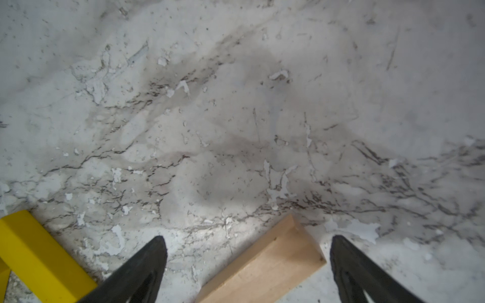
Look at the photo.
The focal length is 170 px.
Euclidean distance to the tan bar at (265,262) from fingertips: 19 millimetres
